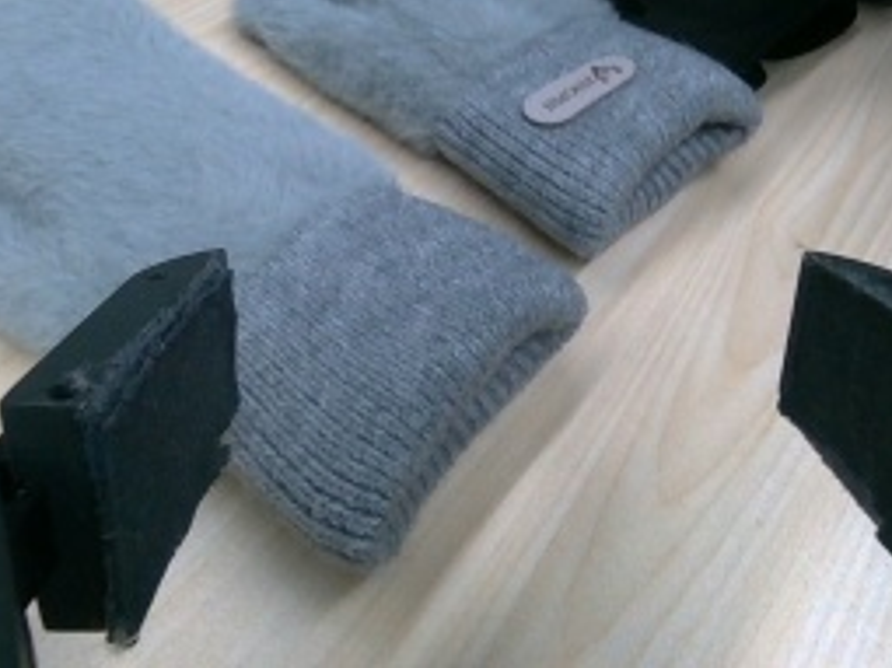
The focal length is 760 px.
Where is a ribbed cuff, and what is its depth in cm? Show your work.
Location: (404, 316)
Opposite edges: (267, 264), (473, 433)
Apparent span = √((473 − 267)² + (433 − 264)²) = 266 px
Real span ≈ 6.0 cm
Depth = focal length × real span / apparent span = 760 × 6.0 / 266 = 17.1 cm
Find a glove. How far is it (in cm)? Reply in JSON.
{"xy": [117, 159], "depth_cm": 19.9}
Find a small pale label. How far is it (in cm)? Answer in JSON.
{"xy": [561, 99], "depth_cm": 21.1}
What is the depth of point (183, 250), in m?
0.179
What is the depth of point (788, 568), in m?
0.157
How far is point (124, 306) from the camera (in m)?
0.080
